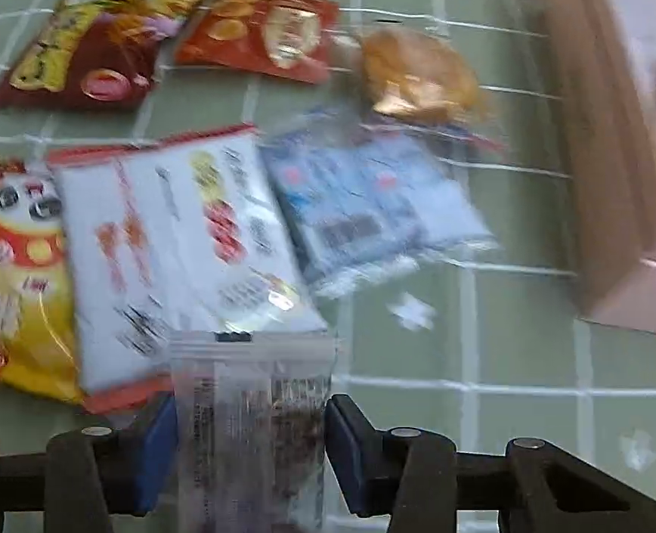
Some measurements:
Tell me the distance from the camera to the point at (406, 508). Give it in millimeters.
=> Depth: 72 millimeters.
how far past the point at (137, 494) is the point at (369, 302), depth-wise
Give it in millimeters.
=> Close to 128 millimeters.
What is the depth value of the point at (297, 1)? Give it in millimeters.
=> I'd say 268 millimeters.
